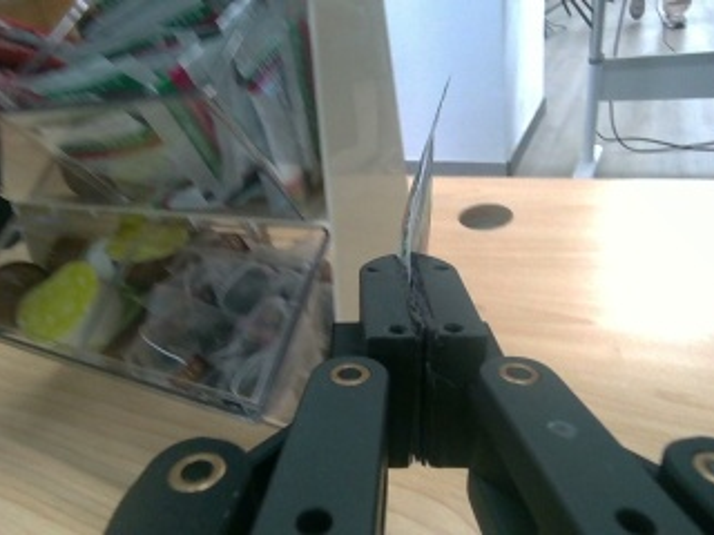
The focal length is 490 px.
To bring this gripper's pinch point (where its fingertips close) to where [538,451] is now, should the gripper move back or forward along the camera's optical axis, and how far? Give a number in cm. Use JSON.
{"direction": "back", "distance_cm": 5.9}

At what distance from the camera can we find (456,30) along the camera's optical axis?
5.493 ft

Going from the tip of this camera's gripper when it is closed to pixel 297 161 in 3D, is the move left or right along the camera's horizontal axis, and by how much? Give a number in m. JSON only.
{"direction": "left", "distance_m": 0.036}

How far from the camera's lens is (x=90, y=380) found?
1.197 feet

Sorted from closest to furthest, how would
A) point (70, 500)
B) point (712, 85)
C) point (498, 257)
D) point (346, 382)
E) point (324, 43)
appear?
point (346, 382) → point (324, 43) → point (70, 500) → point (498, 257) → point (712, 85)

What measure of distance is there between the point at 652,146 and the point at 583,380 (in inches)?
78.45

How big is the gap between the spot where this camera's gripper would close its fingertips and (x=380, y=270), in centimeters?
0.7

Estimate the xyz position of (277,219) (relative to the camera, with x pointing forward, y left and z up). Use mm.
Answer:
(232, 38, 23)

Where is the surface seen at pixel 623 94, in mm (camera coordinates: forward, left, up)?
(1655, -923, 598)

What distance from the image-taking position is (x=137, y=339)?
0.263 meters

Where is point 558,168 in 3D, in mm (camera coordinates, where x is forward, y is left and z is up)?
(1860, -781, 384)

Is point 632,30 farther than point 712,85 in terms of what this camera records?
Yes

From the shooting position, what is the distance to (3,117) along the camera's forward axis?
0.215 meters

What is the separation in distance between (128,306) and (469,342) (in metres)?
0.262

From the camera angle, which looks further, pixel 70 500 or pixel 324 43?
pixel 70 500

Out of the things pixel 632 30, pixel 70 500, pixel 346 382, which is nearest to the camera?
pixel 346 382

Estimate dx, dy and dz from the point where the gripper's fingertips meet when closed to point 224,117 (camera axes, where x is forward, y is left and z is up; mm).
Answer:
(74, 61, 64)

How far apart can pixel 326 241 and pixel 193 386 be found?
0.091 m

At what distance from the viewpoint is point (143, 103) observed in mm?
186

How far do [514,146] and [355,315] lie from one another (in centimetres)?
182.2

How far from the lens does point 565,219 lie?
426 mm

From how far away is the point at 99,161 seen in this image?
9.55 inches

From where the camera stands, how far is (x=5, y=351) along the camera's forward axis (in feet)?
1.368

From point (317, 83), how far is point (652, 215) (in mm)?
338

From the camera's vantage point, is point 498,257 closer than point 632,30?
Yes

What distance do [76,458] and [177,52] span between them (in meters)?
0.256

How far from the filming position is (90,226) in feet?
1.151
